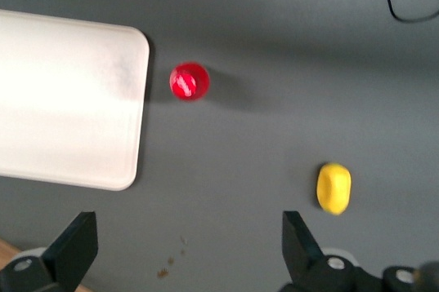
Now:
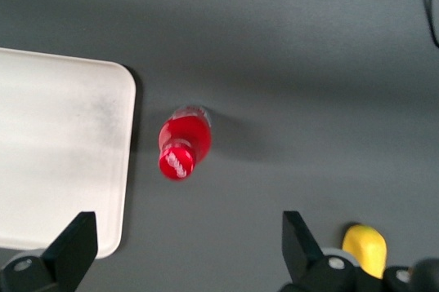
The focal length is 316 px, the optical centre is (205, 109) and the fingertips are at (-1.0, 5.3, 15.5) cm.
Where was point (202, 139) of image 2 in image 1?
[203, 92]
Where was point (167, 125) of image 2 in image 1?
[175, 80]
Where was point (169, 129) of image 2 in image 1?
[176, 83]
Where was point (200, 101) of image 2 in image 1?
[202, 61]
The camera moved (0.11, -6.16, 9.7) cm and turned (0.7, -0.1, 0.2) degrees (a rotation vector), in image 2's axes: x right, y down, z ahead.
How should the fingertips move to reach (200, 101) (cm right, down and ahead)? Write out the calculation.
Match in image 1: (202, 61)
Lens distortion: small
Corrected for the turn = (202, 61) rotated by (-0.7, 0.1, -0.2) degrees = (202, 65)
Parallax in y = 65 − 101 = -36 px
Pixels from centre = 65 − 109 = -44 px
Depth = (focal length × move down − pixels from centre × move ahead) / parallax = (316 × (-6.16) − (-44) × 9.7) / (-36) = (-1946.56 − (-426.8)) / (-36) = -1519.76 / (-36) = 42.2 cm
Right of the camera = (x − centre x) × depth / focal length = (200 − 205) × 42.2 / 316 = -0.7 cm
Down from the camera = (y − centre y) × depth / focal length = (101 − 109) × 42.2 / 316 = -1.1 cm
From the fingertips = (right, down, depth) − fingertips = (-0.7, -1.1, 42.2) − (-1.0, 5.3, 15.5) = (0.3, -6.4, 26.7) cm
Would the fingertips close on that exact spot? no
